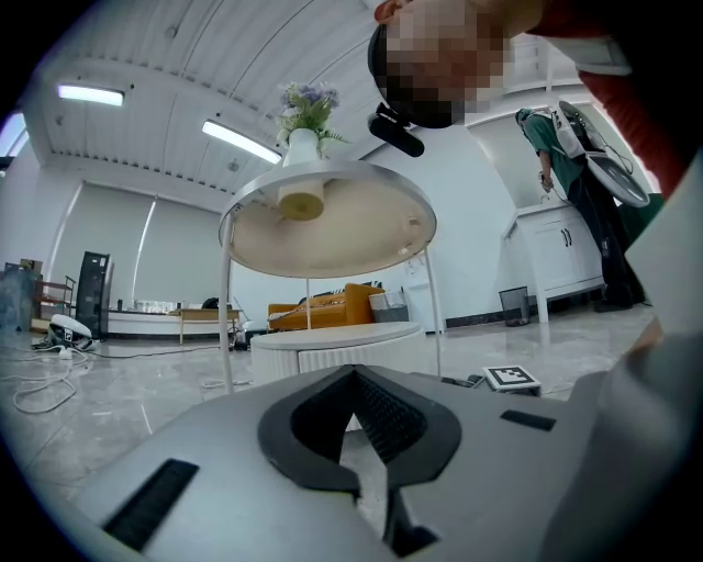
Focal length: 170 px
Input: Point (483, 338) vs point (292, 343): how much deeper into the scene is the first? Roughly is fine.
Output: 0.6 m.
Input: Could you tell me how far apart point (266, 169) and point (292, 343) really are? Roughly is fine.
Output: 3.5 m.
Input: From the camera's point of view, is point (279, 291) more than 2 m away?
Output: Yes.
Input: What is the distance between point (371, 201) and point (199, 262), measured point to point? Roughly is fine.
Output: 3.7 m.
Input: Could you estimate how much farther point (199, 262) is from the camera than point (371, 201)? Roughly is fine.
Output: 2.2 m.
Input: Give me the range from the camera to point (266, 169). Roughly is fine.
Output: 2.5 m.
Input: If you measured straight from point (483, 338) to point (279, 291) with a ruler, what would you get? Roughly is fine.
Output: 3.6 m.
